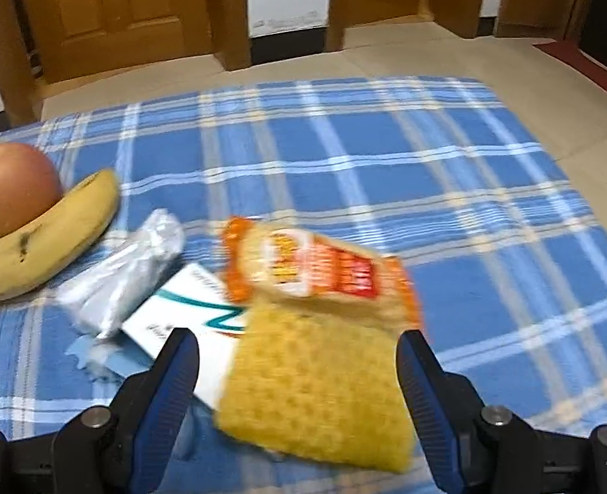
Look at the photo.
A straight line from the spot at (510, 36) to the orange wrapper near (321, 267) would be 103.6 in long.
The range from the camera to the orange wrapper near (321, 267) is 7.1 in.
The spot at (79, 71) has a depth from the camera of 58.7 in.
